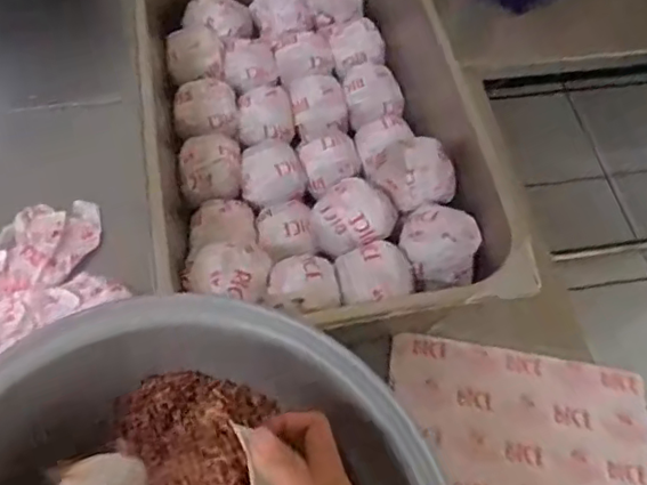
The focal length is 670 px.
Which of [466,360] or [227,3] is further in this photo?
[227,3]

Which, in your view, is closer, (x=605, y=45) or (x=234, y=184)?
(x=234, y=184)

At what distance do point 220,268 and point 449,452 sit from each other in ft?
0.91

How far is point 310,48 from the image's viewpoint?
2.638 feet

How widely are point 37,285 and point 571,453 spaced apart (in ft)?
1.80

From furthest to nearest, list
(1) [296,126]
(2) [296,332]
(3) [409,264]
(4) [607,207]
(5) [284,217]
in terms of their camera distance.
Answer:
1. (4) [607,207]
2. (1) [296,126]
3. (5) [284,217]
4. (3) [409,264]
5. (2) [296,332]

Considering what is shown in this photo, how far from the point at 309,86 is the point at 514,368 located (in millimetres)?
381

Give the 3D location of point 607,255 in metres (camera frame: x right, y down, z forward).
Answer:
(0.763, 0.026, 1.872)

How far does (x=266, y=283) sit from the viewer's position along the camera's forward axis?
1.988 feet

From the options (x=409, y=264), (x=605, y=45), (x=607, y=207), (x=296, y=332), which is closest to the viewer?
(x=296, y=332)

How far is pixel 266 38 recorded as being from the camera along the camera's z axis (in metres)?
0.83

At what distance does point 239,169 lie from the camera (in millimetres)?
734

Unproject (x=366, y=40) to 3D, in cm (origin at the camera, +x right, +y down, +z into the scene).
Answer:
(5.3, -25.7, 83.0)

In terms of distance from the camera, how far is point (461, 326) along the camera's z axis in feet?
2.38

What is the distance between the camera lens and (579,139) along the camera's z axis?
178.3cm

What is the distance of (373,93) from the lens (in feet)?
2.59

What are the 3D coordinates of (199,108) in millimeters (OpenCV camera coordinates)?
(-143, -154, 746)

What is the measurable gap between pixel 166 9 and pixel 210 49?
0.241 ft

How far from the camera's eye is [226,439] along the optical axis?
14.65 inches

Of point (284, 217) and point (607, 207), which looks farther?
point (607, 207)

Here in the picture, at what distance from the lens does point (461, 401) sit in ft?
2.22

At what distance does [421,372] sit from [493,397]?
0.07m

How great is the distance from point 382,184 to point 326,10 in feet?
0.93
